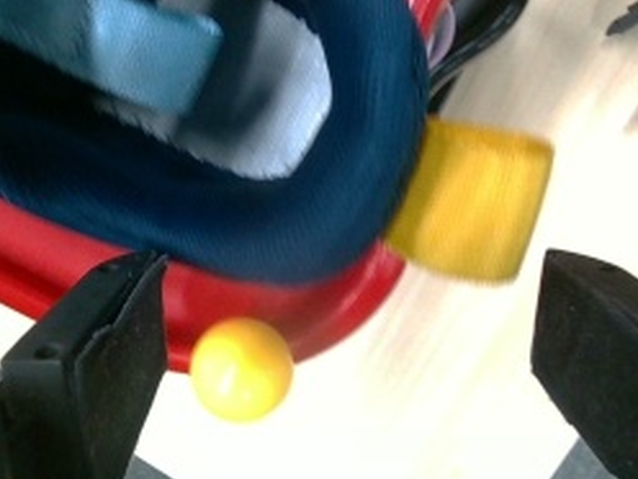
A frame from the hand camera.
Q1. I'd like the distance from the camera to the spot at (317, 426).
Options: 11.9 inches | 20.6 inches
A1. 20.6 inches

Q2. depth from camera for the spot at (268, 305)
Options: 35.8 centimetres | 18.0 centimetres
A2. 18.0 centimetres

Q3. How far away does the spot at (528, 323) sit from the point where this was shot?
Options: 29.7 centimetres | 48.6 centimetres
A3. 48.6 centimetres

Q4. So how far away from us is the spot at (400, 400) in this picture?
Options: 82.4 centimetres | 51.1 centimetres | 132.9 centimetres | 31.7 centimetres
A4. 51.1 centimetres

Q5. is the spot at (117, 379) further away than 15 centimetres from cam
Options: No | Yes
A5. No

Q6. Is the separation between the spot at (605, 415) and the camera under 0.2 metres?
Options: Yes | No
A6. Yes

